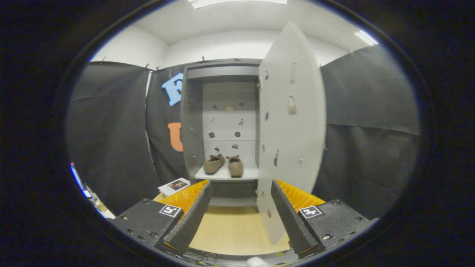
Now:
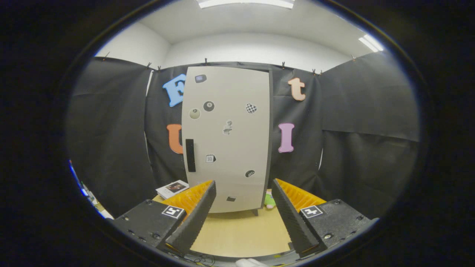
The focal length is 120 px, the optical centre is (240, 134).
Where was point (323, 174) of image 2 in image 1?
[326, 169]
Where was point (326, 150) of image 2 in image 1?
[328, 144]
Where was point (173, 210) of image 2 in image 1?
on the gripper
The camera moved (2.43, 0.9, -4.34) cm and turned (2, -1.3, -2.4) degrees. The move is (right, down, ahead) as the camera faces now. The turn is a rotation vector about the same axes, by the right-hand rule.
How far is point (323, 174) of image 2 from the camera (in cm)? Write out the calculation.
Match in image 1: (326, 169)
Lens distortion: too large to triangulate
Estimated depth ≈ 91.8 cm
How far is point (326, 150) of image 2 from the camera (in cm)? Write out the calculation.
Match in image 1: (328, 144)
Lens distortion: too large to triangulate
Estimated depth ≈ 92.3 cm
